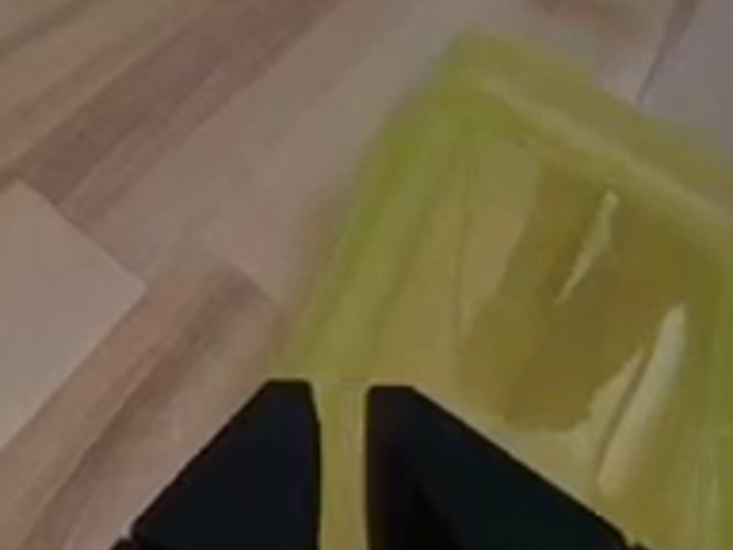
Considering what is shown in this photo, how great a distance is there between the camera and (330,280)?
1.100 ft

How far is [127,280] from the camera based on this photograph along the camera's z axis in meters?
0.298

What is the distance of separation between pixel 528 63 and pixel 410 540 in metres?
0.373

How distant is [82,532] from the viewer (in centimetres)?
24.9

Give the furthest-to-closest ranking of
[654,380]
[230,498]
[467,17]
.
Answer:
[467,17] → [654,380] → [230,498]

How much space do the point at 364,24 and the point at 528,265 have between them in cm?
10.7

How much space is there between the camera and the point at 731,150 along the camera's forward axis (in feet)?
1.747

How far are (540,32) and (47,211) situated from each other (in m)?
0.265

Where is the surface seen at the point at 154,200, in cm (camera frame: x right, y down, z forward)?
(-5.6, -2.0, 32.0)

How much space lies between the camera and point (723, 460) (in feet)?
1.227

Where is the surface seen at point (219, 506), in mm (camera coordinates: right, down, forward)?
(-10, 15, 79)

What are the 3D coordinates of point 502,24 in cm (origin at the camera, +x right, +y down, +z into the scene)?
(5.1, -9.7, 48.6)

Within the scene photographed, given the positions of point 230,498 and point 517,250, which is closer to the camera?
point 230,498

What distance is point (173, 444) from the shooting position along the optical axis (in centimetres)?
27.6

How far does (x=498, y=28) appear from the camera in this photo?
1.588 feet

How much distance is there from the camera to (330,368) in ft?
1.026

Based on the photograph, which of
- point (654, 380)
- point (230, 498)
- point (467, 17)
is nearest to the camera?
point (230, 498)

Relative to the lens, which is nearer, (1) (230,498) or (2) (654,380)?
(1) (230,498)

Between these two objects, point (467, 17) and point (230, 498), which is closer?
point (230, 498)

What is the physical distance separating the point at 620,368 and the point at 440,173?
8.0 cm

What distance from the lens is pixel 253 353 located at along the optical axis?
0.308 meters

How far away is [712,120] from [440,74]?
16.6cm

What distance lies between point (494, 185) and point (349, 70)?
0.198 feet
